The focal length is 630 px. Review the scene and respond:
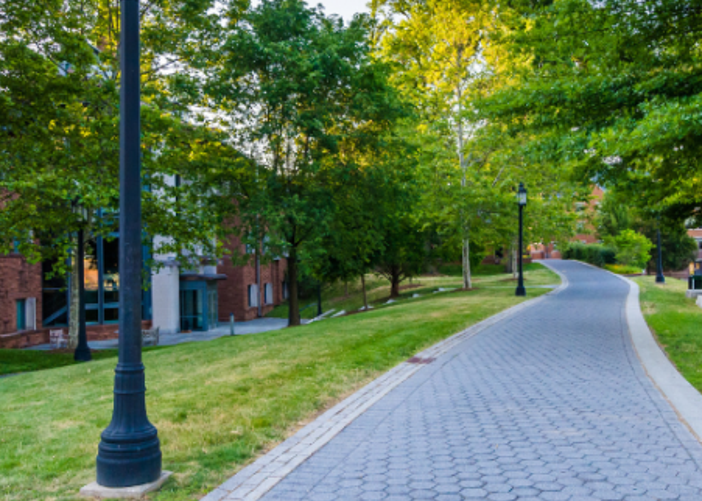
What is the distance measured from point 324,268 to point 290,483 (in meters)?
24.7

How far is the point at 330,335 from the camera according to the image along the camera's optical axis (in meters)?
14.7

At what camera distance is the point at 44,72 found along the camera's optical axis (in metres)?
13.7

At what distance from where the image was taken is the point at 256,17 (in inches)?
859

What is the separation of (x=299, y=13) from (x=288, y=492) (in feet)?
66.1

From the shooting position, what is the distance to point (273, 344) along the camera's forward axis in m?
13.8

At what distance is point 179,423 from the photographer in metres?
7.00

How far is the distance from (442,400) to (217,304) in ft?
110

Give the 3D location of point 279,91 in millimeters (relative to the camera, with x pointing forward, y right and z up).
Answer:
(20795, -2348, 5289)

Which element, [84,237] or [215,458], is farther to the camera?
[84,237]

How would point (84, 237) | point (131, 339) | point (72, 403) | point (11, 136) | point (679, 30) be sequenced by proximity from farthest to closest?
point (84, 237), point (11, 136), point (679, 30), point (72, 403), point (131, 339)

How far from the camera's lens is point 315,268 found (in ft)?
88.4

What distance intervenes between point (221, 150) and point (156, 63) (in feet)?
12.2

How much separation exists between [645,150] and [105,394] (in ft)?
29.1

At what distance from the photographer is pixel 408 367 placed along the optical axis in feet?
34.1

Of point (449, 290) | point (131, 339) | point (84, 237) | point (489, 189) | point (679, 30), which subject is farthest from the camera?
point (449, 290)

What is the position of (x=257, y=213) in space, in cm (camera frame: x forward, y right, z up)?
(2125, -312, 126)

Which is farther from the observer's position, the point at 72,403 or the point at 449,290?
the point at 449,290

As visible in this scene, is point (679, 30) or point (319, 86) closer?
point (679, 30)

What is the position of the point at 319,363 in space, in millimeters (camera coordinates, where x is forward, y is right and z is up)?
(10477, -505, -1841)

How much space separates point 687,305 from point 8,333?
2597 centimetres

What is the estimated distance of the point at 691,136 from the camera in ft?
32.6

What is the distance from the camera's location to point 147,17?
2069 cm
